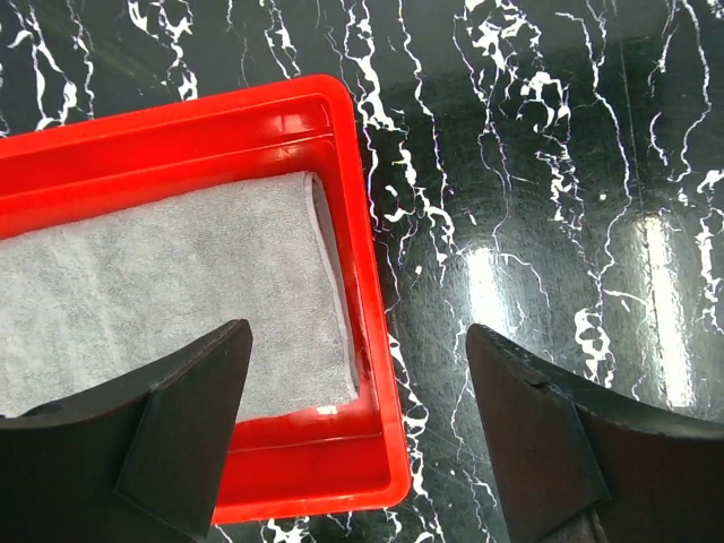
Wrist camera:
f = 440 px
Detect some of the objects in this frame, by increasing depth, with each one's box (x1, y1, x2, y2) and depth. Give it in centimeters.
red plastic tray: [0, 76, 411, 524], 34.5 cm
gray folded cloth: [0, 172, 356, 421], 35.9 cm

